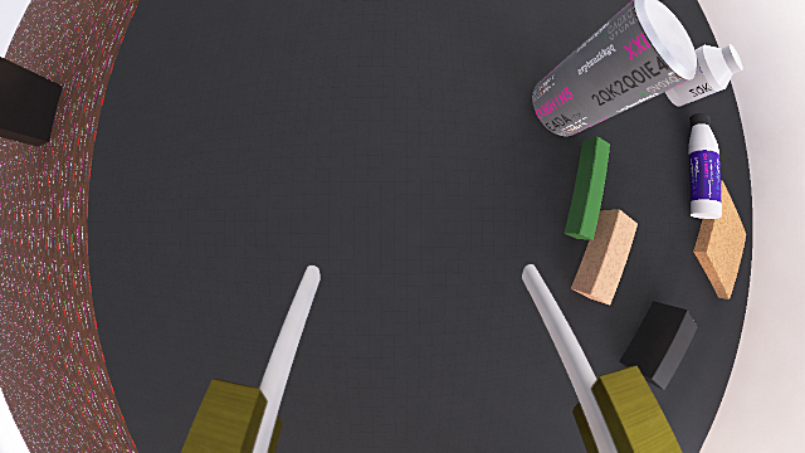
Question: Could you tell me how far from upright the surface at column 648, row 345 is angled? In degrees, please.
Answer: 0°

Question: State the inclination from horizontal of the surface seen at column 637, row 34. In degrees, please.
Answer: 89°

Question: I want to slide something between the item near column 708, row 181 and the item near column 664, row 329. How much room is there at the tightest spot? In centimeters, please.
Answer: 11.2 centimetres

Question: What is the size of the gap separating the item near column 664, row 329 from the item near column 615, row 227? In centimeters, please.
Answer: 8.8 centimetres

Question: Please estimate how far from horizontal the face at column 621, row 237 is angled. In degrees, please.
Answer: 0°

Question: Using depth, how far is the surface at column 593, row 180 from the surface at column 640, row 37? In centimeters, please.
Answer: 12.4 centimetres

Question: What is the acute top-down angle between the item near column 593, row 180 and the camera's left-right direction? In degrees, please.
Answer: 72°

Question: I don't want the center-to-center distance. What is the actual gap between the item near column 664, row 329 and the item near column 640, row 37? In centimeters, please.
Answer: 19.5 centimetres

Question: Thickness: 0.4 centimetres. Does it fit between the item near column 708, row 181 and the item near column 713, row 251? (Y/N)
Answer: Y

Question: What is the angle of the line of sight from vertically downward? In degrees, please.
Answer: 4°

